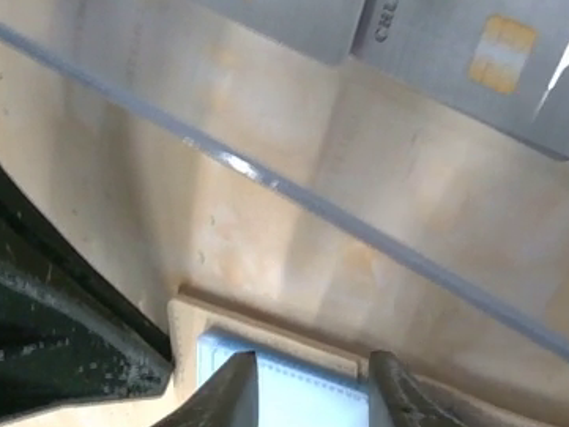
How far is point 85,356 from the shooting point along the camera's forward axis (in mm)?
174

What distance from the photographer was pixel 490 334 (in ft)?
0.457

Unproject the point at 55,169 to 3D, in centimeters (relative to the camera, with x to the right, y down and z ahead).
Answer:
(-6.6, -1.2, 20.4)

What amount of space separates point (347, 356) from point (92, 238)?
0.087 m

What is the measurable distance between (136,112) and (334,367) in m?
0.082

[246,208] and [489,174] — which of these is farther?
[246,208]

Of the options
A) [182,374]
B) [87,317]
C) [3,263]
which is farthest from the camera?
[182,374]

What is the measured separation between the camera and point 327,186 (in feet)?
0.500

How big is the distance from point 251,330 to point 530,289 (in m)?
0.073

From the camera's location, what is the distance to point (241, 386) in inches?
4.66

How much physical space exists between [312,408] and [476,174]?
0.233 ft

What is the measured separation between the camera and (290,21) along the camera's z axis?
12.9 cm

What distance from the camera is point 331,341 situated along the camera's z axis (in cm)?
16.4

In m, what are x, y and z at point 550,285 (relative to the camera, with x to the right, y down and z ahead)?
(0.052, 0.014, 0.129)

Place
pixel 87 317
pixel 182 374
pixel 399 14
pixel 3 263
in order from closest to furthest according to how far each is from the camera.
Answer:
1. pixel 399 14
2. pixel 3 263
3. pixel 87 317
4. pixel 182 374

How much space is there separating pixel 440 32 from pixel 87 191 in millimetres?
119

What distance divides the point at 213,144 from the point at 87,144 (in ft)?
0.149

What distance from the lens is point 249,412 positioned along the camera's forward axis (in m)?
0.125

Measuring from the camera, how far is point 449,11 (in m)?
0.115

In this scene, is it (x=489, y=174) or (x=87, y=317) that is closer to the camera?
(x=489, y=174)

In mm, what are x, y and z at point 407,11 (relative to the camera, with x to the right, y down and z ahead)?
(21, -34, 119)

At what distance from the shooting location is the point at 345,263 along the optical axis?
6.12 inches
